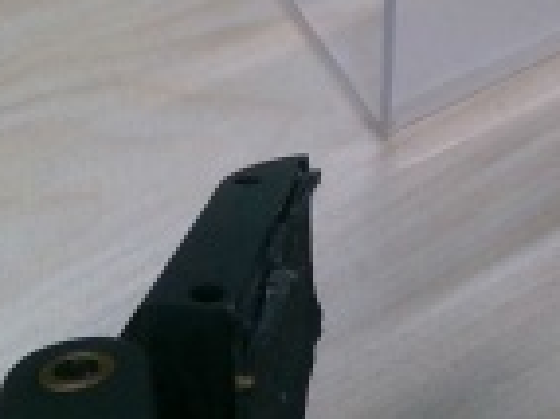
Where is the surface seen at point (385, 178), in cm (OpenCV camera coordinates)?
(2.1, -0.6, 16.1)

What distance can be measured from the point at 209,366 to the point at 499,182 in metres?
0.097

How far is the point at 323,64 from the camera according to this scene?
175mm

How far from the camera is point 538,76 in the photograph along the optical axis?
0.168 m

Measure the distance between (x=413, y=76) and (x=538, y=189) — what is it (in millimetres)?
34

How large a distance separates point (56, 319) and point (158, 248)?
2.0 cm

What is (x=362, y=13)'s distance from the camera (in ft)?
0.588

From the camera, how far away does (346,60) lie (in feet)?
0.570

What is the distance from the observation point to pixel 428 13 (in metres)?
0.131

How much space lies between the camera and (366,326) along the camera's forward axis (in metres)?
0.147

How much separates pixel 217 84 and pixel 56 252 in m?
0.045

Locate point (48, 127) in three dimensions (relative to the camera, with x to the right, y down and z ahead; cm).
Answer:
(-4.3, -1.6, 17.3)

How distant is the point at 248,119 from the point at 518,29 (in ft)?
0.181

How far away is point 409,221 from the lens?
15.5cm

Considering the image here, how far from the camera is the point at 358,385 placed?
0.466ft

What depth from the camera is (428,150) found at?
6.39 inches

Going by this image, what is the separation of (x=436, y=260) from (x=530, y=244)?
1.8 centimetres

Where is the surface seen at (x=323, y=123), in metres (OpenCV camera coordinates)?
(0.009, -0.017, 0.168)
